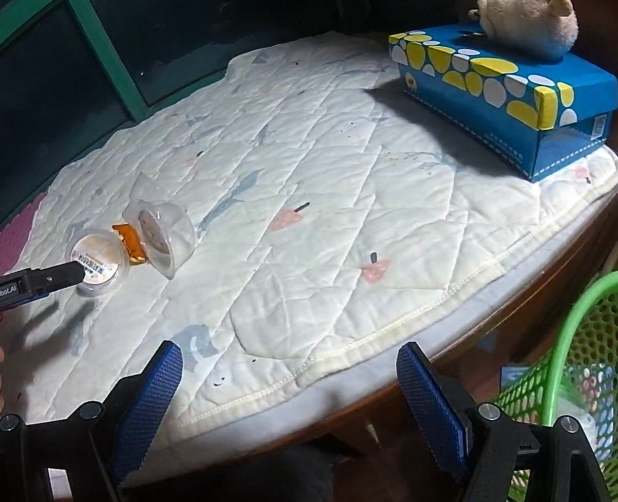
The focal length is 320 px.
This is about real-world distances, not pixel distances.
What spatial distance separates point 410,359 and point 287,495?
9.73 inches

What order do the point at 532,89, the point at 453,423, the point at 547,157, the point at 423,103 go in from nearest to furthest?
the point at 453,423, the point at 532,89, the point at 547,157, the point at 423,103

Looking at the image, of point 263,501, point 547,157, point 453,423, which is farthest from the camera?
point 263,501

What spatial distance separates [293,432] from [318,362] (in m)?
0.046

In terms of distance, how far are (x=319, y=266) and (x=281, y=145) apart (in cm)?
19.0

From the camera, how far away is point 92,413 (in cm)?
6.2

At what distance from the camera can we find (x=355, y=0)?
64.2 cm

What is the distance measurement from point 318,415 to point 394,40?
375 millimetres

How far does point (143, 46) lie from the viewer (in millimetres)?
551

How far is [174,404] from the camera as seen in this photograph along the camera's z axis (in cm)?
18.0

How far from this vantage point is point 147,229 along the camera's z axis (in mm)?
247

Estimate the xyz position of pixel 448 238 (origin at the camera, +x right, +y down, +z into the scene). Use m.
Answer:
(0.099, -0.009, 0.209)

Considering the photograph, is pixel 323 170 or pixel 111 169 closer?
pixel 323 170

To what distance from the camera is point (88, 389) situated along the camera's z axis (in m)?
0.201

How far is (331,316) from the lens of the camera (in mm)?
195

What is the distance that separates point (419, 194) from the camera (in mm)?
245

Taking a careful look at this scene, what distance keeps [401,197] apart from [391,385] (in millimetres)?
147

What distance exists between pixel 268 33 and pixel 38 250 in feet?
2.319

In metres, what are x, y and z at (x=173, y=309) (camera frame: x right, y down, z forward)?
(-0.108, 0.047, 0.236)

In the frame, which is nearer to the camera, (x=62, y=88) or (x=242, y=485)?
(x=242, y=485)

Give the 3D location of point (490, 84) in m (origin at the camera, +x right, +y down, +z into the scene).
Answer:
(0.148, -0.134, 0.198)

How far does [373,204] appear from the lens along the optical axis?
0.825ft

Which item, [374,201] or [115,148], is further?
[115,148]
